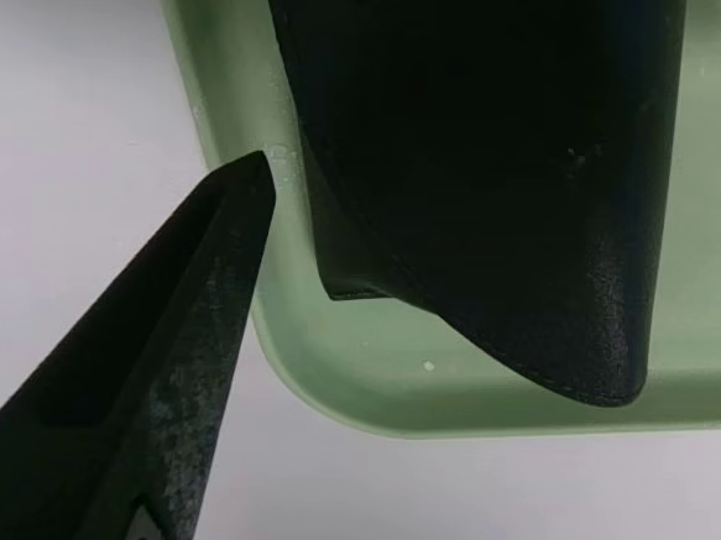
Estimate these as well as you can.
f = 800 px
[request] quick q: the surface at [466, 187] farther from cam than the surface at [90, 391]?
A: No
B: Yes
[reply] B: Yes
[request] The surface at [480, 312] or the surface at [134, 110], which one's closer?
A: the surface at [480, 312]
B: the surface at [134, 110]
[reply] A: the surface at [480, 312]
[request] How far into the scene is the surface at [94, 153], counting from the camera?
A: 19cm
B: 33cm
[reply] A: 19cm
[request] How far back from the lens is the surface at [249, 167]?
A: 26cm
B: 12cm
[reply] B: 12cm
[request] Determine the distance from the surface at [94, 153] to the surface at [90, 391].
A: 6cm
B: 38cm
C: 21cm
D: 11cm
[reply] D: 11cm
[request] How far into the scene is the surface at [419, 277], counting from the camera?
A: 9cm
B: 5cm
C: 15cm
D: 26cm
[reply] C: 15cm
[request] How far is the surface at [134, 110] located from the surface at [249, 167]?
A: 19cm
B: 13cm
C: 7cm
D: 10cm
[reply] C: 7cm
